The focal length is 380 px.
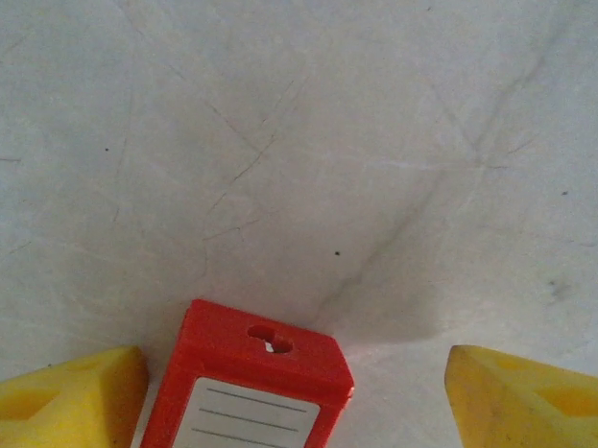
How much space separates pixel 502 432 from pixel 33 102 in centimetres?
11.4

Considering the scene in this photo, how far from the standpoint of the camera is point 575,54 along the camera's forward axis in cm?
9.0

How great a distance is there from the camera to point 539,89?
91 millimetres

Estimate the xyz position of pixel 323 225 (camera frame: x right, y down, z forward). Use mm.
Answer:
(6, 0, 91)

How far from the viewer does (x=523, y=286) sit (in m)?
0.104

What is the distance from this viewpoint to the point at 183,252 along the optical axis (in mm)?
88

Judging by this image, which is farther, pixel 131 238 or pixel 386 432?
pixel 386 432

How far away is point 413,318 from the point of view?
3.99 inches

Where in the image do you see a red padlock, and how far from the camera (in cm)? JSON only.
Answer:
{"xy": [245, 386], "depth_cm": 7.5}

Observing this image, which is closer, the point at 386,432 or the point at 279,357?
the point at 279,357

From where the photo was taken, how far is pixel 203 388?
74 millimetres

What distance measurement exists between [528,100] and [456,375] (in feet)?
0.224

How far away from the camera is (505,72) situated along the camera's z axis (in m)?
0.088

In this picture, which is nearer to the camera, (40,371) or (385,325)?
(40,371)

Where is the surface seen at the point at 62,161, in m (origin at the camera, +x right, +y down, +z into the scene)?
(-0.051, -0.013, 0.080)

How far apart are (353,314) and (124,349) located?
0.056 m

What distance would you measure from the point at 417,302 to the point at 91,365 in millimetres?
79

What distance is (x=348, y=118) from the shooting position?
86 millimetres
